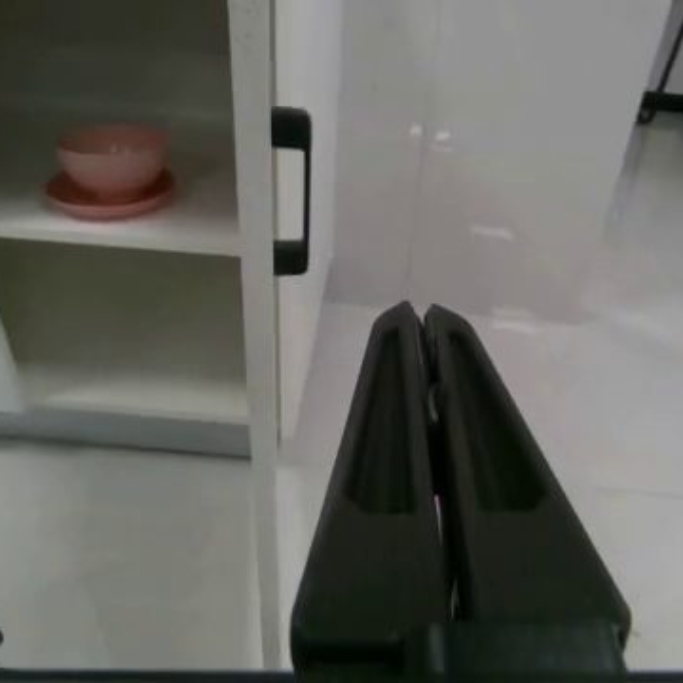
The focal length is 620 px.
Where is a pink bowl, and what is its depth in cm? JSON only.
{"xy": [99, 160], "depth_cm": 77.9}
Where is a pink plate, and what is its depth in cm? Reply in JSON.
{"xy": [82, 205], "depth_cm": 79.8}
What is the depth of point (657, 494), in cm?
102.5
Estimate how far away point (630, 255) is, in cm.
168.7
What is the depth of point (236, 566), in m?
0.861
